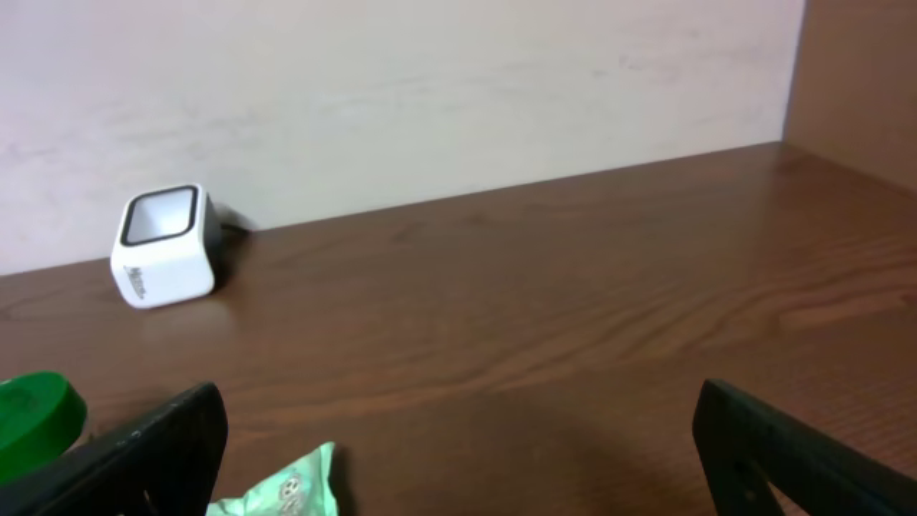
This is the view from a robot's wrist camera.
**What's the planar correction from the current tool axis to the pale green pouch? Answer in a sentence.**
The in-plane displacement between the gripper axis and the pale green pouch amounts to 3.5 inches left and 5.9 inches down.

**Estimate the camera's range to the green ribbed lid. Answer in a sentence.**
The distance from the camera to the green ribbed lid is 9.4 inches.

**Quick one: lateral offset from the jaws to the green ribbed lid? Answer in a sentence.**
In the left-right direction, the green ribbed lid is displaced from the claw by 8.4 inches left.

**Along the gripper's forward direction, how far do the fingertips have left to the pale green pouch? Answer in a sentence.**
Depth-wise, along the approach, the pale green pouch lies in front of the fingers by 4.0 inches.

